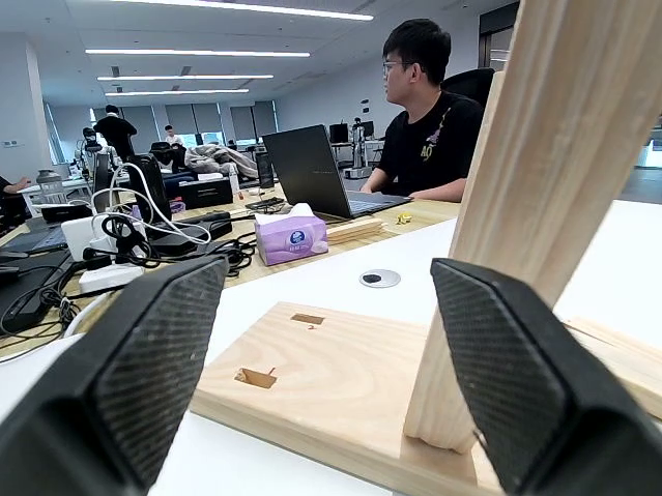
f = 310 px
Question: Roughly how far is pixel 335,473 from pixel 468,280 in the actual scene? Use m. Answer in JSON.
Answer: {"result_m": 0.181}

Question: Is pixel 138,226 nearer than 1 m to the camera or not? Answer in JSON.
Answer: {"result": true}

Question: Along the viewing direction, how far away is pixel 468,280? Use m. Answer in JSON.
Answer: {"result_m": 0.075}

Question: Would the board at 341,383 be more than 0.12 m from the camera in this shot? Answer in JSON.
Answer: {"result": true}

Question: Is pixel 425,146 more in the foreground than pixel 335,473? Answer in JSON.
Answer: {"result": false}

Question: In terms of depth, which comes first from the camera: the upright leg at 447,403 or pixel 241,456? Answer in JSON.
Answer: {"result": "upright leg at 447,403"}

